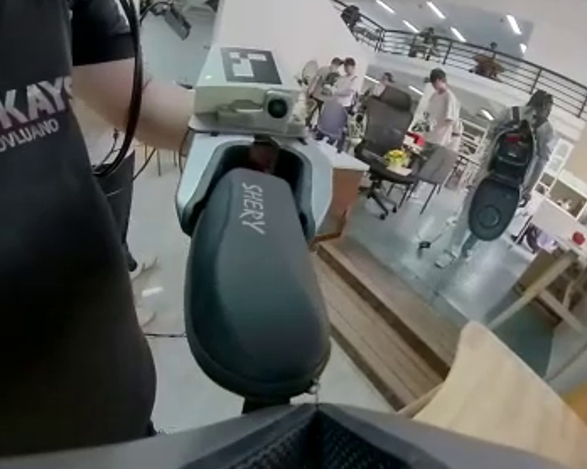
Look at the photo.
true distance the spot at pixel (403,252) to the case located at (253,280): 214.1 cm.
the spot at pixel (184,198) vs the spot at pixel (233,108) closest: The spot at pixel (184,198).
the spot at pixel (243,343) range from camera: 8.3 cm.
the case located at (253,280) depth from viewpoint: 9.9 cm.
z offset the spot at pixel (403,252) from the spot at pixel (348,309): 50.4 cm.
the spot at pixel (439,326) depth from viewpoint: 136.9 cm.
